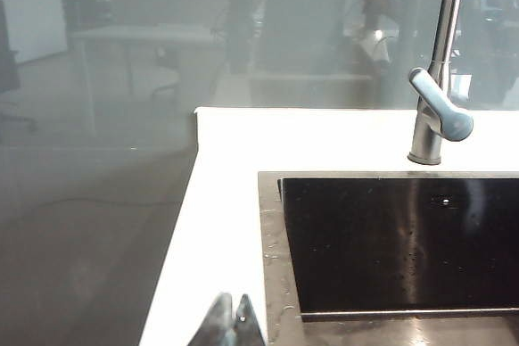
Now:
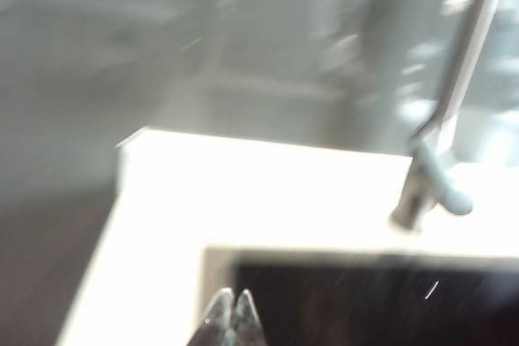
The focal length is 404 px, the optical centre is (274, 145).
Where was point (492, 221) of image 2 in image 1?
[507, 152]
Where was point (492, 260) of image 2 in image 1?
[499, 175]
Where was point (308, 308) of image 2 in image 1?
[344, 217]
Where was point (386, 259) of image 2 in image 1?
[404, 177]
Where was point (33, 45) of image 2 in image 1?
[121, 42]
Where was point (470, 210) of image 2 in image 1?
[472, 132]
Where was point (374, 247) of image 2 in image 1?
[396, 171]
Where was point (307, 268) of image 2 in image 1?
[339, 184]
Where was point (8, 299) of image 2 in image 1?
[114, 244]
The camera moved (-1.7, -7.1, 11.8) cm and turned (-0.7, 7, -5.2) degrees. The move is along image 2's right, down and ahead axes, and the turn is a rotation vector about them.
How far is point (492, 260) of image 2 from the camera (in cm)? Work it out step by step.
Match in image 1: (499, 175)
Lens distortion: small
With the camera's turn undone = (499, 175) rotated by (0.7, -7, 5.2) degrees = (435, 185)
Disparity in y = 185 - 260 = -75 px
Pixels from centre = 185 - 145 = 40 px
Depth = (focal length * move down - pixels from centre * move ahead) / disparity = (404 * (-7.1) - 40 * 11.8) / (-75) = (-2868.4 - 472) / (-75) = -3340.4 / (-75) = 44.5 cm
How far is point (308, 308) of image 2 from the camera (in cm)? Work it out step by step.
Match in image 1: (344, 217)
Lens distortion: small
With the camera's turn undone = (344, 217) rotated by (0.7, -7, 5.2) degrees = (287, 215)
Disparity in y = 215 - 308 = -93 px
Pixels from centre = 215 - 145 = 70 px
Depth = (focal length * move down - pixels from centre * move ahead) / disparity = (404 * (-7.1) - 70 * 11.8) / (-93) = (-2868.4 - 826) / (-93) = -3694.4 / (-93) = 39.7 cm
